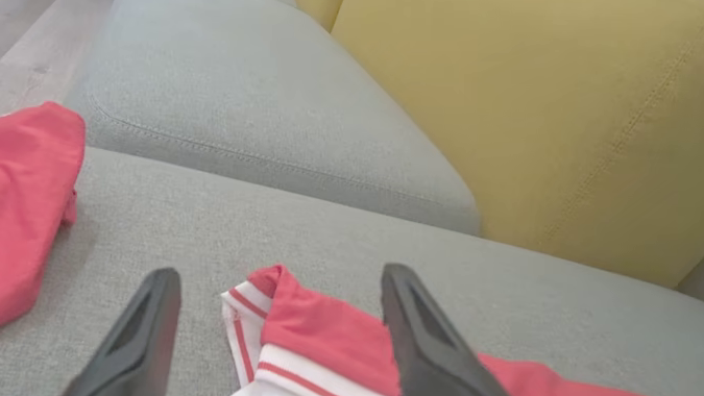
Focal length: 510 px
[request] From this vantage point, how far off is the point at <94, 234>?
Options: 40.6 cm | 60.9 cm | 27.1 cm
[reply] 27.1 cm
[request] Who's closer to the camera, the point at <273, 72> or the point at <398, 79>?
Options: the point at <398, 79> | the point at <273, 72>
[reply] the point at <273, 72>
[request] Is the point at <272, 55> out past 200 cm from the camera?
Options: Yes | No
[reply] No
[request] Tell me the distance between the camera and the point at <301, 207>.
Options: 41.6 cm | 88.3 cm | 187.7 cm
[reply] 41.6 cm
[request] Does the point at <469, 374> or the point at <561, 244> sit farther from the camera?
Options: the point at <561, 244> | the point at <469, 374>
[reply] the point at <561, 244>
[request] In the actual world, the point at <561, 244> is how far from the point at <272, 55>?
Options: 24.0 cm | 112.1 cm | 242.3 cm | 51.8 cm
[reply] 51.8 cm
